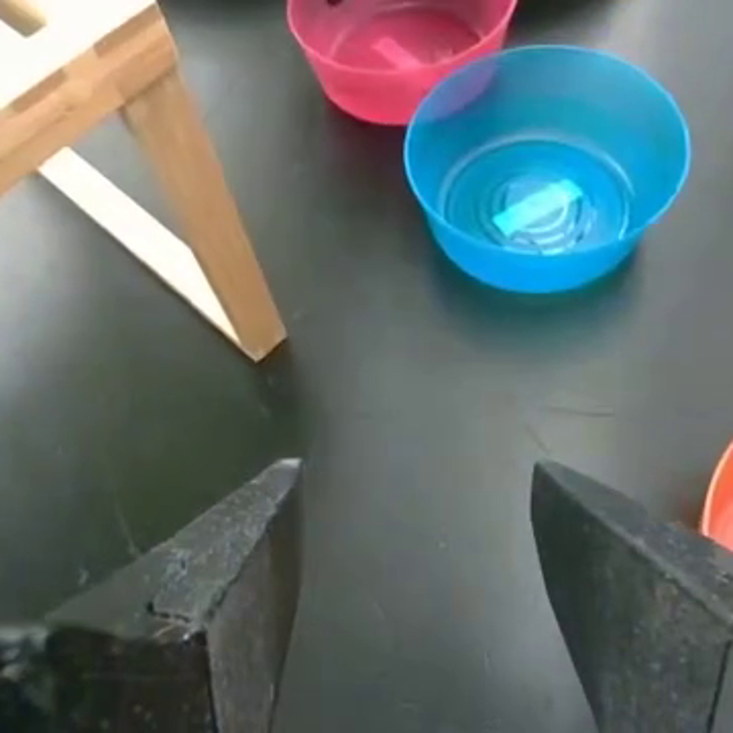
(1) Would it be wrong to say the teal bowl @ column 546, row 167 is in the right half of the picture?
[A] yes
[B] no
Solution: [B]
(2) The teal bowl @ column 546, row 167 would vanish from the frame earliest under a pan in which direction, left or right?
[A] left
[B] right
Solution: [A]
